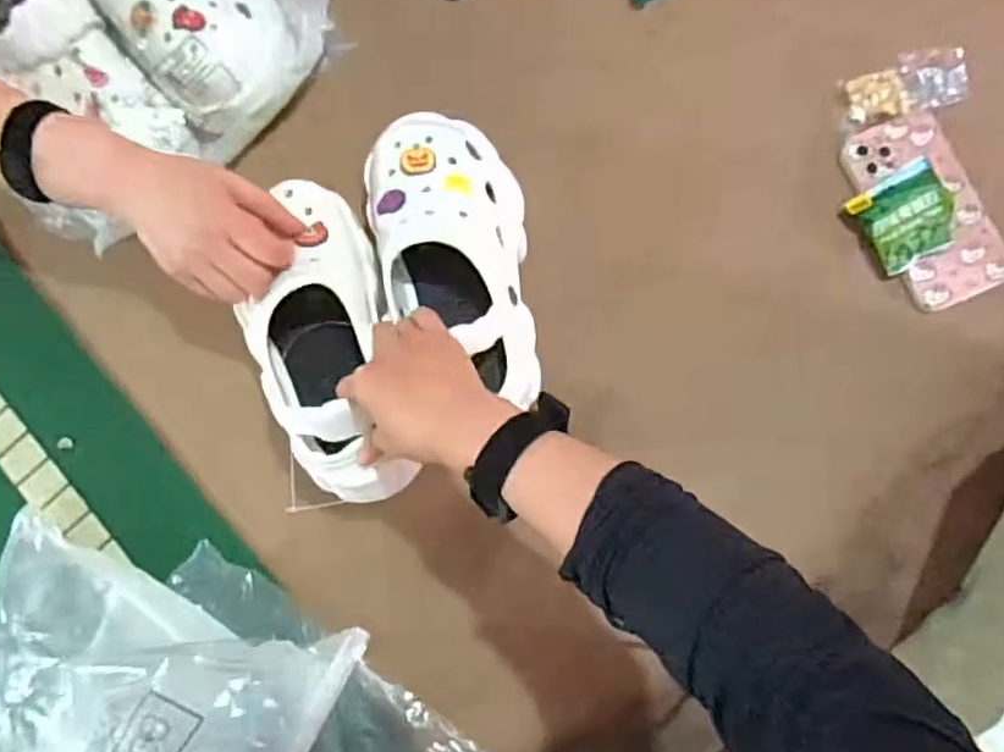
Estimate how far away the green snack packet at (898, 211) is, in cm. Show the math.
Opposite edges: (863, 245), (949, 190)
Actual span ≈ 8.3 cm
Span in pixels = √((949 − 863)² + (245 − 190)²) = 102 px
Focal length ≈ 750 px
Distance from the camera = focal length × actual span ÷ span in pixels = 750 × 8.3 ÷ 102 = 61.0 cm
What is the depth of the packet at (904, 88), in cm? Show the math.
Opposite edges: (841, 102), (968, 71)
Actual span ≈ 10.9 cm
Span in pixels = √((968 − 841)² + (102 − 71)²) = 131 px
Distance from the camera = focal length × actual span ÷ span in pixels = 750 × 10.9 ÷ 131 = 62.4 cm
